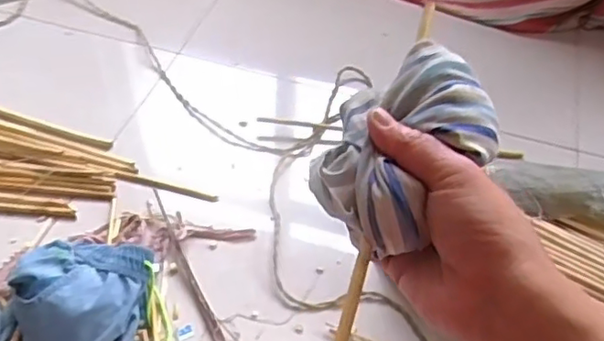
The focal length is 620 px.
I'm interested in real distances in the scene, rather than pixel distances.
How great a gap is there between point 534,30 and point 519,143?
344mm

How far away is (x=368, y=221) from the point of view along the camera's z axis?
0.31 metres

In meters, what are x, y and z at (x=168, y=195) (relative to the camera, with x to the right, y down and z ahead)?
(-0.217, 0.041, 1.004)

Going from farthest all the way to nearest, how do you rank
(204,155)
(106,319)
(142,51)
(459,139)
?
(142,51) → (204,155) → (106,319) → (459,139)

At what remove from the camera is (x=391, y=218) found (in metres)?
0.30

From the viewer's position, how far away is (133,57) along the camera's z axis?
122.2 centimetres

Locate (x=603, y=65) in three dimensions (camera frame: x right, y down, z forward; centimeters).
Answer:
(74.2, -25.8, 151.4)

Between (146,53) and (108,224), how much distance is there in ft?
1.35

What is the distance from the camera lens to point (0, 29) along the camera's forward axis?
1.28 meters

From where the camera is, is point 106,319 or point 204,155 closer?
point 106,319

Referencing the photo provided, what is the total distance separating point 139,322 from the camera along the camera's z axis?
2.775 feet

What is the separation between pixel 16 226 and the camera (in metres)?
0.95

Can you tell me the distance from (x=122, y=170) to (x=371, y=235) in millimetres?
788

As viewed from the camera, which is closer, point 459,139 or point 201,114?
point 459,139

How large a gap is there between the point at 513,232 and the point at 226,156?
2.828 ft

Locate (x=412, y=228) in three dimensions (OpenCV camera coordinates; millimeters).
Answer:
(54, 29, 304)

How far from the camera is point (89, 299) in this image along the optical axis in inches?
31.46

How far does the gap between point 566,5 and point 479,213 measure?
1243 mm

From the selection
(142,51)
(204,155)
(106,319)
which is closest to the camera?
(106,319)

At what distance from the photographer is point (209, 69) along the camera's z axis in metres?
1.26

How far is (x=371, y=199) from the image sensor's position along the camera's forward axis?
30.8 cm

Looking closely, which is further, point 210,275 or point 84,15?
point 84,15

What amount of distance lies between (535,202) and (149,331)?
1.925 ft
